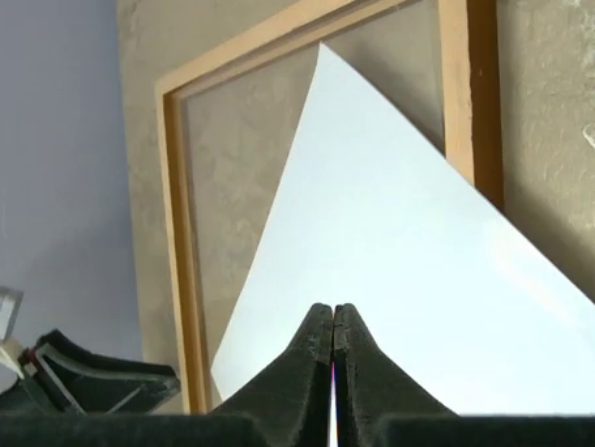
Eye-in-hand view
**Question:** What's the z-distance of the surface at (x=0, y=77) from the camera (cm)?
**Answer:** 61.4 centimeters

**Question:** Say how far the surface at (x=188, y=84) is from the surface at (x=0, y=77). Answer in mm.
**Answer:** 261 millimeters

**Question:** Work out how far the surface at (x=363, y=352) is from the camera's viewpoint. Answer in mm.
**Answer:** 104 millimeters

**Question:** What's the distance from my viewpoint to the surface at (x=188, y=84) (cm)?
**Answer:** 47.3 centimeters

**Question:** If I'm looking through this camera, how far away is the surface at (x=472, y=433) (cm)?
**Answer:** 3.2 centimeters

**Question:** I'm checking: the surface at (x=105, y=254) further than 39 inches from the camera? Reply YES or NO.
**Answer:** NO

